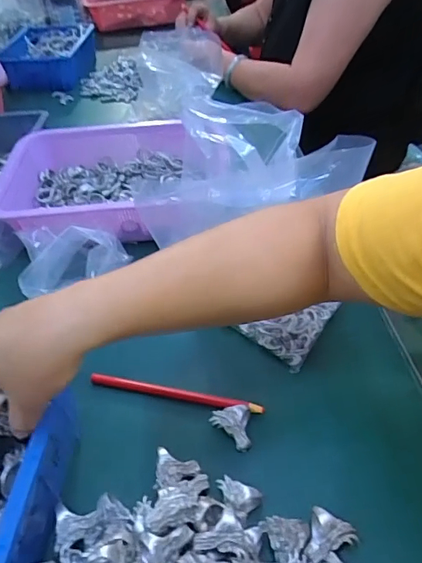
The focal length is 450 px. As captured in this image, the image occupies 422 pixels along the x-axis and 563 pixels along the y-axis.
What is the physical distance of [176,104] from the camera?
76.2 centimetres

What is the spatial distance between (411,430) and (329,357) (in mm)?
96

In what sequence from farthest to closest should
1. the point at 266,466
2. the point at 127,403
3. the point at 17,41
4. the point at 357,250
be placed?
the point at 17,41
the point at 127,403
the point at 266,466
the point at 357,250

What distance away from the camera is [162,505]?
321 mm

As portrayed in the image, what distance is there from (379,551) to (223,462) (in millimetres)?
131

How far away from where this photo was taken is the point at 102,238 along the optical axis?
509 millimetres

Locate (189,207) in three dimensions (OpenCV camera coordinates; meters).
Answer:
(-0.026, -0.092, 0.557)

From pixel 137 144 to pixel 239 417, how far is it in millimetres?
456

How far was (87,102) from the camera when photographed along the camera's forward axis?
3.117 ft

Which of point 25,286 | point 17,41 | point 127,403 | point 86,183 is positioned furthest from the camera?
point 17,41

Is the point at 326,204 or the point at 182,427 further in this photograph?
the point at 182,427

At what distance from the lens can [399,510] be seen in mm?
342

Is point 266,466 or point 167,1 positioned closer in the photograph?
point 266,466

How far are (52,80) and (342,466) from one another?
994 millimetres

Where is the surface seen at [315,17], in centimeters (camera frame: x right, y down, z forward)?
(17.8, -44.7, 75.8)

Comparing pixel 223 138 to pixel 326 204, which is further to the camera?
pixel 223 138

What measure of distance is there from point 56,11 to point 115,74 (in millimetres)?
307

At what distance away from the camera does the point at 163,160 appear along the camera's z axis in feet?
2.17

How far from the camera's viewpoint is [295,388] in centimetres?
42.9

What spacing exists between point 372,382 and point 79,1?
122.5 centimetres

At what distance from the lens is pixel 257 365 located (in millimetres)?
448

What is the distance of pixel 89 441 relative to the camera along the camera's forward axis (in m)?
0.40

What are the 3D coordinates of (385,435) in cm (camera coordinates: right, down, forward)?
(15.3, 13.5, 39.3)
